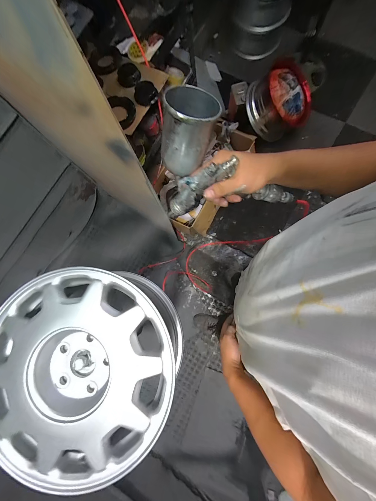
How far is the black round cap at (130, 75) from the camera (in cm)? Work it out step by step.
Edges: (129, 62), (129, 88)
Real span ≈ 10.4 cm
Apparent span = 88 - 62 = 26 px
Focal length ≈ 200 px
Depth = focal length × real span / apparent span = 200 × 10.4 / 26 = 80.0 cm
